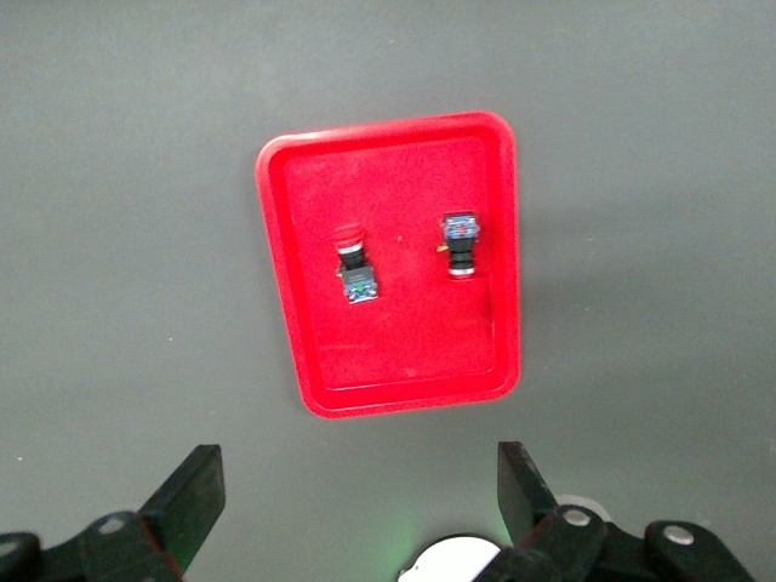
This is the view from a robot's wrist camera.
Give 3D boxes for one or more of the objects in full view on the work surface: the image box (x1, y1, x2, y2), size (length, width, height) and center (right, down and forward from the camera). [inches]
- red plastic tray: [256, 113, 519, 418], [13.2, 10.4, 1.0], [0.5, -0.5, 21.1] in

